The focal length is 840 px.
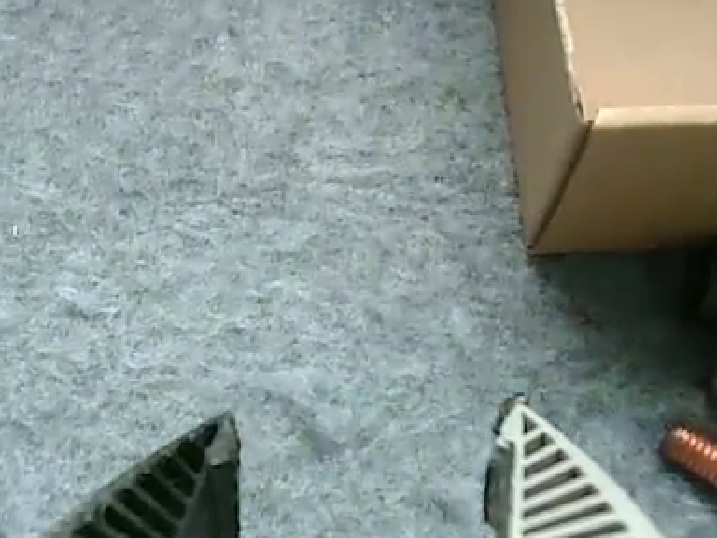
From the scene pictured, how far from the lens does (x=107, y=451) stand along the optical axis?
7.04 inches

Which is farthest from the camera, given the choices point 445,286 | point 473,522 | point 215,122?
point 215,122

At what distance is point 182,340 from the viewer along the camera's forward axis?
0.190 m

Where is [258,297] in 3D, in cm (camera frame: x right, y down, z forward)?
(-2.3, 0.7, 19.5)

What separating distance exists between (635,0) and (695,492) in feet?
0.414

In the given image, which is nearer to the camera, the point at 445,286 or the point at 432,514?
the point at 432,514

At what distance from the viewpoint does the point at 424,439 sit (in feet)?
0.592

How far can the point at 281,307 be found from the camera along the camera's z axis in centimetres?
19.4

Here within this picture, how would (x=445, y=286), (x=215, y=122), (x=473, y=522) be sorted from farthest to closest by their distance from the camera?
(x=215, y=122)
(x=445, y=286)
(x=473, y=522)

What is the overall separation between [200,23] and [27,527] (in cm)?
13.7

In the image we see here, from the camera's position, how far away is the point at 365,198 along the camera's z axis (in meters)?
0.206

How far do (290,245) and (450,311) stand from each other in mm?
41

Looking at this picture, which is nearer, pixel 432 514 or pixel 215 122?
pixel 432 514

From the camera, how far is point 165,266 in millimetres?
198

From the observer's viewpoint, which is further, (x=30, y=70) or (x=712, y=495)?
(x=30, y=70)

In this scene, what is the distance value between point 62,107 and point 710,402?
171mm

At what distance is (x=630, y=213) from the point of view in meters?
0.180

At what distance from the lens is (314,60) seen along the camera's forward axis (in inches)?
8.82

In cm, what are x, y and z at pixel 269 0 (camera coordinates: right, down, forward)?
(-2.4, -7.3, 23.3)

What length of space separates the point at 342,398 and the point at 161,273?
2.09 inches

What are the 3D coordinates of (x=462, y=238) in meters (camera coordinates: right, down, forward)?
(0.024, -0.007, 0.201)

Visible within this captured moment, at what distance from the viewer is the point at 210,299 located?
0.194 meters

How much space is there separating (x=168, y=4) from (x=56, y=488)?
134 mm
